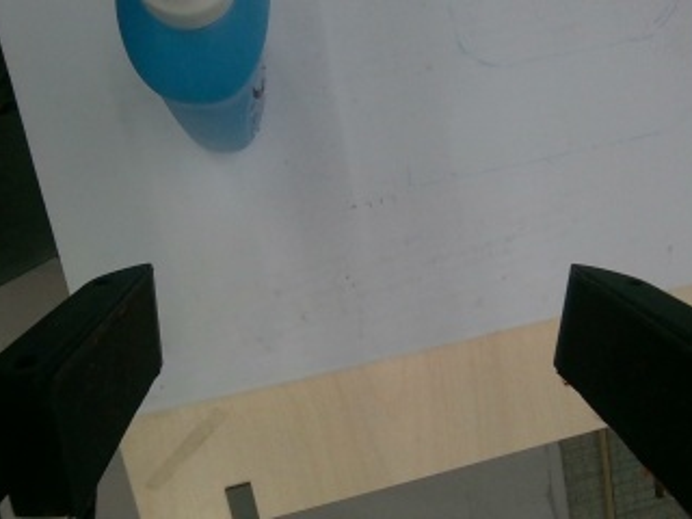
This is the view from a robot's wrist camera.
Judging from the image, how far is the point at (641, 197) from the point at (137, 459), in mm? 432 mm
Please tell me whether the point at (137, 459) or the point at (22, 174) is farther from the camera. the point at (22, 174)
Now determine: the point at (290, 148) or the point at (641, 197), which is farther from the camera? the point at (641, 197)
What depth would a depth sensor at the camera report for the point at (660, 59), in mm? 370 mm
